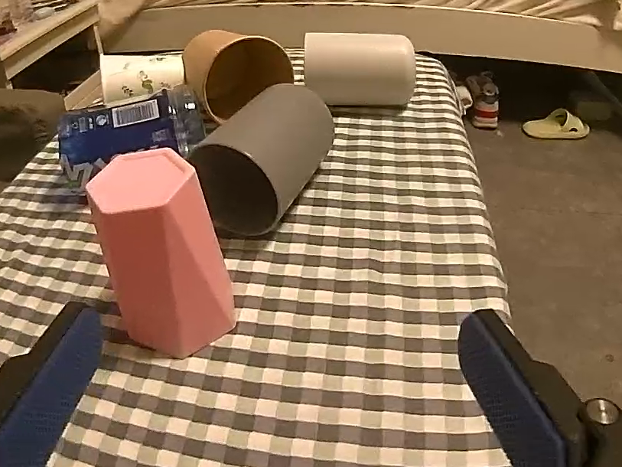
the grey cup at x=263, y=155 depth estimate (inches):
11.0
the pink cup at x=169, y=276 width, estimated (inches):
2.1
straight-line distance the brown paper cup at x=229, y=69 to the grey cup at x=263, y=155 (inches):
8.0
